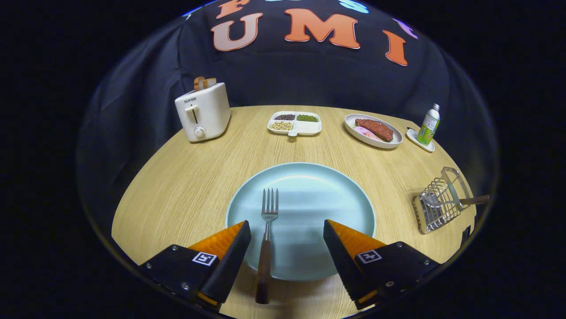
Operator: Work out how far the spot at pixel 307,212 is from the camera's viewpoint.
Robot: around 19.5 cm
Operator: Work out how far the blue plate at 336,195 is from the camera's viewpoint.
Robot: around 21.6 cm
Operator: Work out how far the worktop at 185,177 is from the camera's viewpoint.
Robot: around 25.4 cm
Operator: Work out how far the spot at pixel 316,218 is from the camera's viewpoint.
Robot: around 18.7 cm
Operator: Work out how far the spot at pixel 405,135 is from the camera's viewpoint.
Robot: around 41.9 cm
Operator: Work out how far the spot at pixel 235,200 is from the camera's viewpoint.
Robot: around 18.8 cm
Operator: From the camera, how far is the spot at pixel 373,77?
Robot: around 50.1 cm
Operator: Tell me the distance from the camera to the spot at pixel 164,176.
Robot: around 25.2 cm
